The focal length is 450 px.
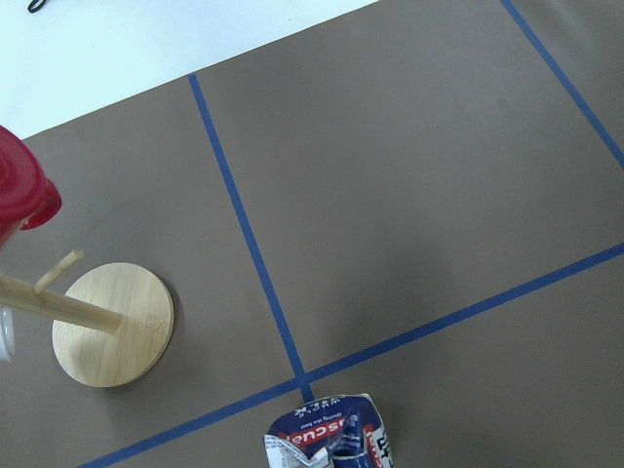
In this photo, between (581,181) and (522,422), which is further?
(581,181)

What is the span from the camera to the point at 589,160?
0.47 m

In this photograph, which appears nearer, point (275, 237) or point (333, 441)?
point (333, 441)

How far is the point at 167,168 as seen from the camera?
0.52m

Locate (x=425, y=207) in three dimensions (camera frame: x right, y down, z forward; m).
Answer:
(0.118, -0.031, 0.474)

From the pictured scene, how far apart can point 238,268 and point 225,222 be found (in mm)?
54

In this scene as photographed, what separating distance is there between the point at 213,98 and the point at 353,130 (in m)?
0.17

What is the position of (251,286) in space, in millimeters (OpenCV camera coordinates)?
(-63, 51, 466)

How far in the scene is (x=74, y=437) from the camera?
1.431 feet

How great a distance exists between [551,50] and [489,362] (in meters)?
0.36

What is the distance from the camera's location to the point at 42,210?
0.25 meters

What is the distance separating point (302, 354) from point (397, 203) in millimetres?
183

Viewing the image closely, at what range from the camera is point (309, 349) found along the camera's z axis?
1.444 feet

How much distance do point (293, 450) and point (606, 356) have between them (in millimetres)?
330

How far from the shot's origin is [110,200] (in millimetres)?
515

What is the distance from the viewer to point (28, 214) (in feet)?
0.71

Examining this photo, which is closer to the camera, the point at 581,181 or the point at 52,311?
the point at 52,311

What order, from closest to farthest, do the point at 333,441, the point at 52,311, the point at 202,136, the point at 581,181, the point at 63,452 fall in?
1. the point at 333,441
2. the point at 52,311
3. the point at 63,452
4. the point at 581,181
5. the point at 202,136

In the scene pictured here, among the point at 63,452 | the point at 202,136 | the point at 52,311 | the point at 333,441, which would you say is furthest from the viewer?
the point at 202,136

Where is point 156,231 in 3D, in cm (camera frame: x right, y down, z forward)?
(-17.1, -0.6, 49.7)

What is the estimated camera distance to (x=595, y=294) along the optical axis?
0.43 m

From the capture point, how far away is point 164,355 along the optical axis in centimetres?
45.3

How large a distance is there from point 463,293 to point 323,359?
0.15 metres
